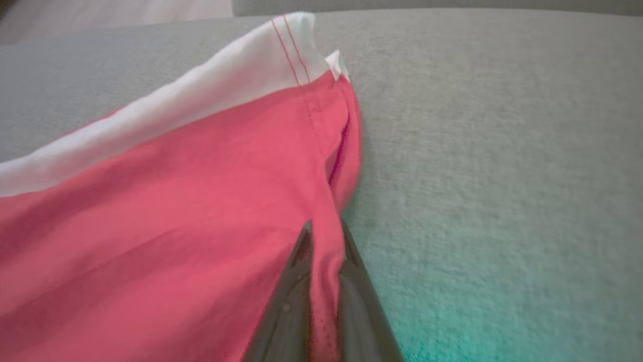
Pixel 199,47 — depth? 7.7 inches
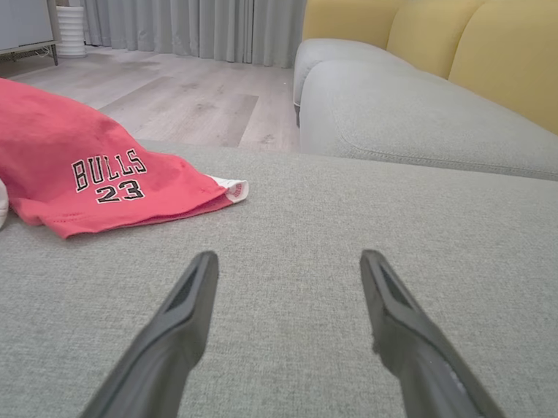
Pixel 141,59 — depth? 125.7 inches
